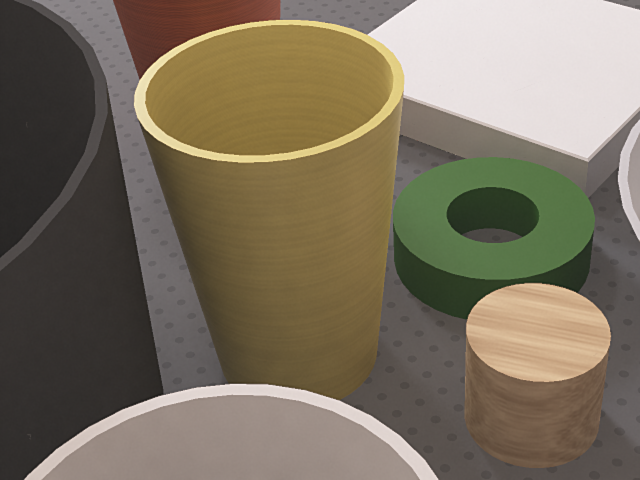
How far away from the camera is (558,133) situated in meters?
0.424

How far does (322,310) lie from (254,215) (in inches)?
1.69

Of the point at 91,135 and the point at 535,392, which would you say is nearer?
the point at 91,135

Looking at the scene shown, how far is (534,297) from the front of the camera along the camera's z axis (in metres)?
0.330

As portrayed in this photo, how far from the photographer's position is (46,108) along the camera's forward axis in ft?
1.143

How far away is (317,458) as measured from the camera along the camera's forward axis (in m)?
0.230

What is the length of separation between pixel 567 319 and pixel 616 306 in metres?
0.062

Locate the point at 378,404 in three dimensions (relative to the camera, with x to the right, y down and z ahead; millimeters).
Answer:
(18, 51, 350)

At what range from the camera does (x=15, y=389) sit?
0.811ft

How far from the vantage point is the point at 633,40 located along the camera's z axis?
474 millimetres

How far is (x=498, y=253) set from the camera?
373mm

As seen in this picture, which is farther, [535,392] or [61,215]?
[535,392]

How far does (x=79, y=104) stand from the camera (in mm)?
327

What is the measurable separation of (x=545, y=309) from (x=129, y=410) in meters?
0.145

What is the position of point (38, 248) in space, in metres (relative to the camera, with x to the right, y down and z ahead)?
(-0.060, 0.002, 0.240)

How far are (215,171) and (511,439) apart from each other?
117mm

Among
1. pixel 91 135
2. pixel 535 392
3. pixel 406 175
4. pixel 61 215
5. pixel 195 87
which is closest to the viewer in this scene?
pixel 61 215
